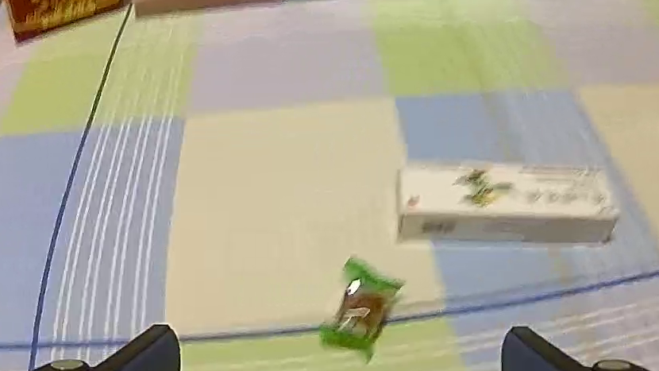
1. Is the box seen at (443, 200) narrow enough for gripper fingers that max out at 2 centimetres? Write 1 for yes and 0 for no.
0
2. With the box seen at (443, 200) as the fixed target, is the candy seen at (368, 294) moved down or up in the image?
up
3. Does the box seen at (443, 200) need moving right or left to be centred horizontally in the frame?
left
